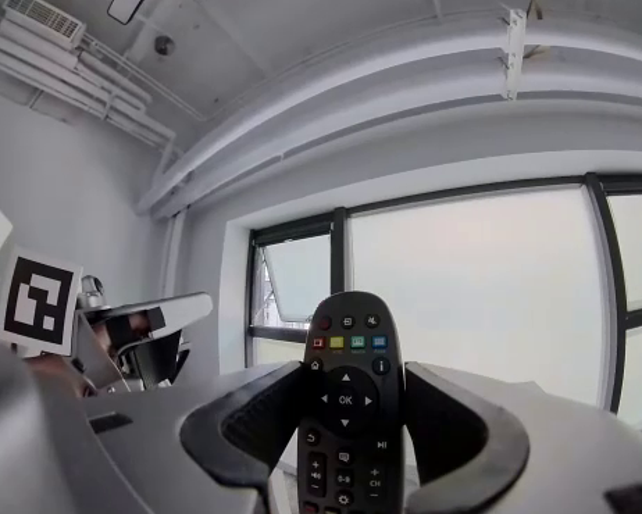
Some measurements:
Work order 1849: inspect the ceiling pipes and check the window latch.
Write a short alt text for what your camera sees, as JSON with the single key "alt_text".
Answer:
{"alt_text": "A gripper holding a remote control upright in a room with large windows and exposed ceiling pipes"}
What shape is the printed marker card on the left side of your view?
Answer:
Roughly square
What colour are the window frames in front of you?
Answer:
The window frames are black.
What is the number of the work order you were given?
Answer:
The work order number is 1849.
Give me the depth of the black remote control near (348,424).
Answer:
87 mm
